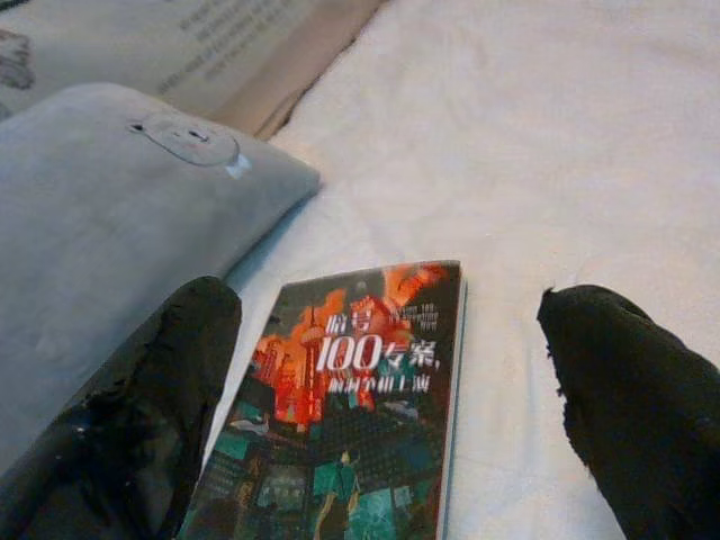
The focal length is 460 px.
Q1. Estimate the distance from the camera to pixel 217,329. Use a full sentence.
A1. The estimated depth of pixel 217,329 from the camera is 8.9 cm.

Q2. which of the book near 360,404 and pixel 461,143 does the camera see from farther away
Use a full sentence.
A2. For the book near 360,404 versus pixel 461,143, the deeper object is pixel 461,143.

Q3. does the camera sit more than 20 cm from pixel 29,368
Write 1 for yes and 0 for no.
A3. 1

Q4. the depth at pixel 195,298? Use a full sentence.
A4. Judging by eye, pixel 195,298 is 9.1 cm from the camera.

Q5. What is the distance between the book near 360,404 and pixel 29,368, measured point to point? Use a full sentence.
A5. Going straight from the book near 360,404 to pixel 29,368 covers 18.9 cm.

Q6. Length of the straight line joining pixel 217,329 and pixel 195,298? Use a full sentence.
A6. Measured in 3D, the distance from pixel 217,329 to pixel 195,298 is 0.8 cm.

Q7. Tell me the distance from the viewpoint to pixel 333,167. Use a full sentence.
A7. Looking through the camera, pixel 333,167 is about 50.3 cm away.

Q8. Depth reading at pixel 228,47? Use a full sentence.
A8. The camera depth at pixel 228,47 is 64.1 cm.

